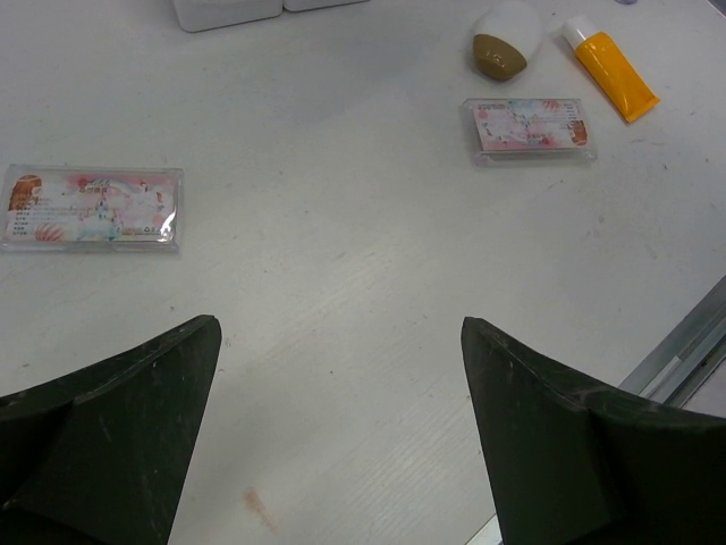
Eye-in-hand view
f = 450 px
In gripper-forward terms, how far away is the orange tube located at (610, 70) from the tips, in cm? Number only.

34.3

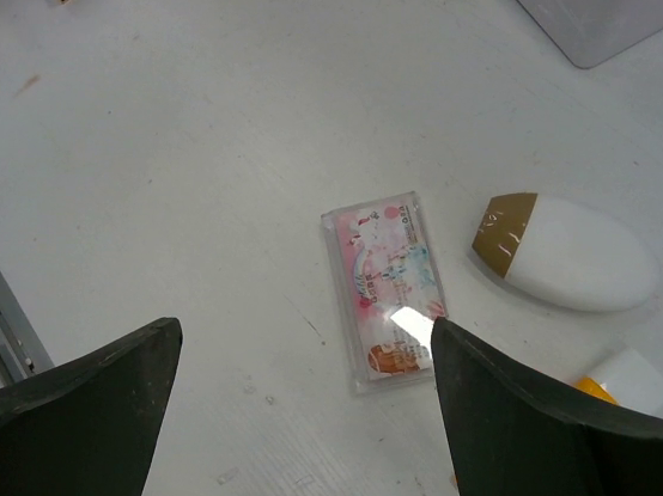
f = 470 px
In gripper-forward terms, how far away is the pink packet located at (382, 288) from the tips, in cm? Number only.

9.3

